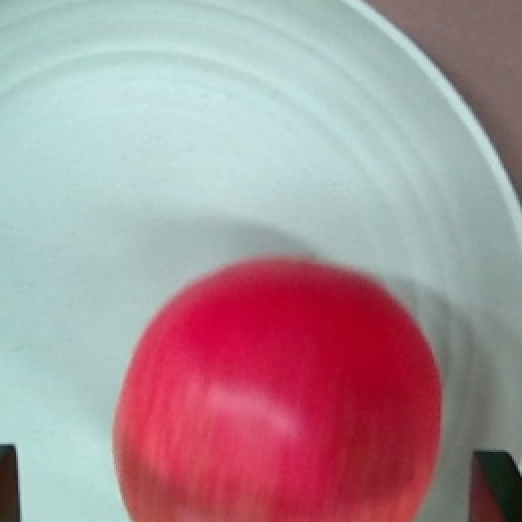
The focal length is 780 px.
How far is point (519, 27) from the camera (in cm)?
21.5
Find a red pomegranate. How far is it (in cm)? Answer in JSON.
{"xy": [281, 427], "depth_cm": 15.8}
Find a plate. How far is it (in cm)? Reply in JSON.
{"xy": [59, 183], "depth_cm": 23.2}
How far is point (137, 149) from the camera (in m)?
0.228
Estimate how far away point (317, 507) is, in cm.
15.8
